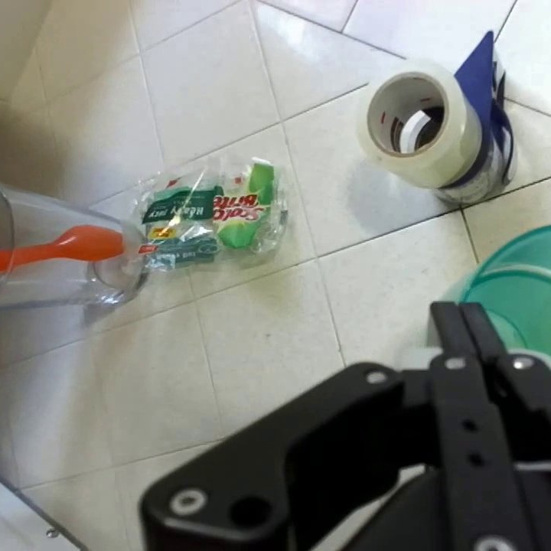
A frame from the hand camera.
Who's farther from the camera here, the tape roll or the orange-red spoon? orange-red spoon
Estimate the tape roll's real width, not how big it looks in the image. (Unit: inches) Leave out the unit. 2.2
